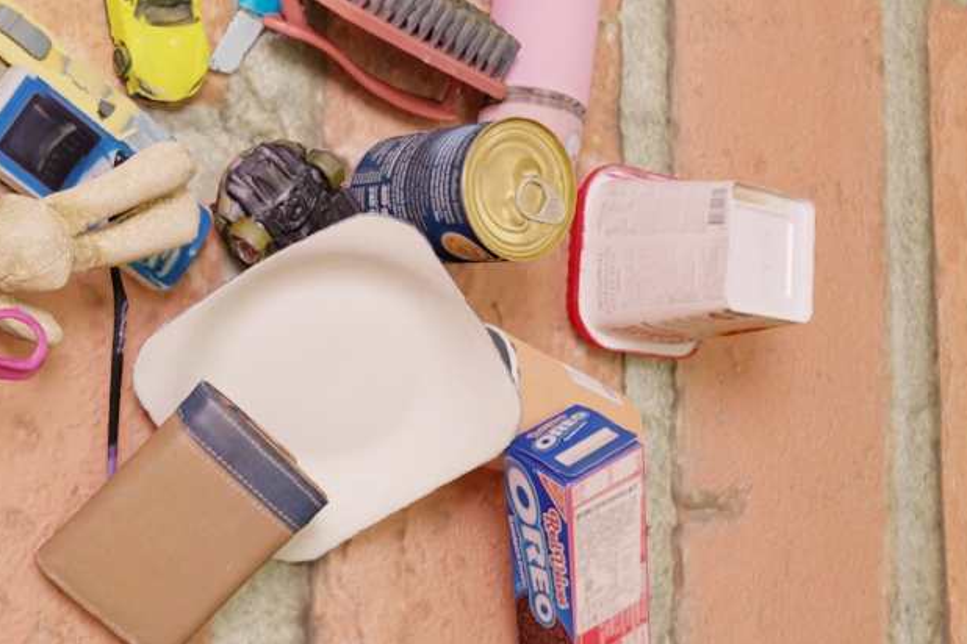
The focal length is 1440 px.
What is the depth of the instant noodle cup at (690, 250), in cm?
87.3
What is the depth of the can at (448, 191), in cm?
77.6
